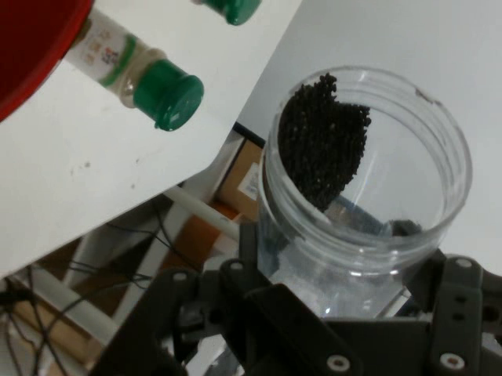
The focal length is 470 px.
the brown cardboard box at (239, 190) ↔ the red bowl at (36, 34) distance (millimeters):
1211
